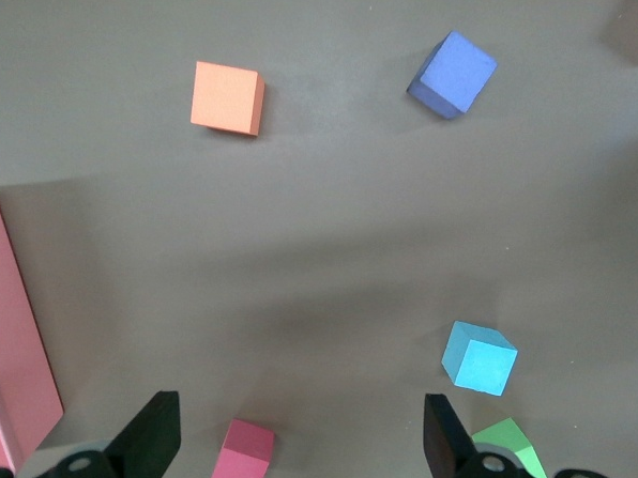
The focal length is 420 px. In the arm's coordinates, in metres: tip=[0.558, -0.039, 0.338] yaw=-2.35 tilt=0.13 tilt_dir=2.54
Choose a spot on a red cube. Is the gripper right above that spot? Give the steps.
Red cube: at (241, 458)
Going straight down, the gripper lands at: (314, 235)
Gap right in the picture ~ -0.092 m
Gap up in the picture ~ -0.254 m
Picture right, in the arm's axes = (cos(yaw), sin(yaw)) = (cos(-2.35), sin(-2.35)) = (-0.703, -0.711)
Picture up, in the arm's axes = (-sin(yaw), cos(yaw)) = (0.711, -0.703)
Move = gap right * picture right + gap up * picture up = -0.092 * (-0.703, -0.711) + (-0.254) * (0.711, -0.703) = (-0.116, 0.244) m
Goal = tip + move = (0.558, -0.039) + (-0.116, 0.244) = (0.442, 0.205) m
Distance to move = sqrt((-0.116)**2 + 0.244**2) = 0.270 m
Lined up (within 0.02 m)? 0.270 >= 0.02, so no
